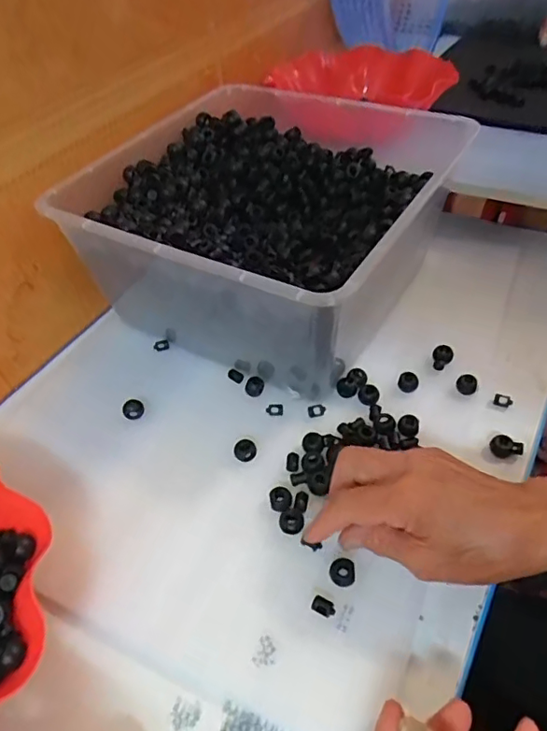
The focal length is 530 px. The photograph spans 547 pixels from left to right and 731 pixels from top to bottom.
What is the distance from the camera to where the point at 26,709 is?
32.1 centimetres

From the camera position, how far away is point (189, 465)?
1.427 feet

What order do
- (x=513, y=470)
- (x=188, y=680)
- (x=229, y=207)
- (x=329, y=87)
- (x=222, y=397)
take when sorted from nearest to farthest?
(x=188, y=680), (x=513, y=470), (x=222, y=397), (x=229, y=207), (x=329, y=87)

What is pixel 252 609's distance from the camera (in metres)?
0.352

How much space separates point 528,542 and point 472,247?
1.288 ft

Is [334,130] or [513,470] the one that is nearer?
[513,470]

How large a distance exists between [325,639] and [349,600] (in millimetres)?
29

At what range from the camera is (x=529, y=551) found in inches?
11.33

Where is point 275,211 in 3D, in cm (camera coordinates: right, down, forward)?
(0.2, -15.8, 54.6)

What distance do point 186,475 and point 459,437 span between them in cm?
22.6

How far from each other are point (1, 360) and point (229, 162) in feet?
0.998

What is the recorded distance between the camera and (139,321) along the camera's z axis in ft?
1.742

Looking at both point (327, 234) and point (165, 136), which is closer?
point (327, 234)

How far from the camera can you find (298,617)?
1.106 feet

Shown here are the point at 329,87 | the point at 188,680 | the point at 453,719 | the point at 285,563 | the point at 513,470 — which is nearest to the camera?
the point at 453,719

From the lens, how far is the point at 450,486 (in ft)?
0.962

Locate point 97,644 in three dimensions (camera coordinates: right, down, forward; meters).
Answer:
(-0.116, 0.184, 0.350)

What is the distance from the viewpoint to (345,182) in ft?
1.799

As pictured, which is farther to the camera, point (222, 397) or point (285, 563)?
point (222, 397)

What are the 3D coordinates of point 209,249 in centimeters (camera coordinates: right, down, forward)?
(-5.5, -10.1, 45.8)

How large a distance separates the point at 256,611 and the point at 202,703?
60mm

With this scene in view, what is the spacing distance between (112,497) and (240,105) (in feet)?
1.550

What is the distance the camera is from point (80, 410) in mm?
464
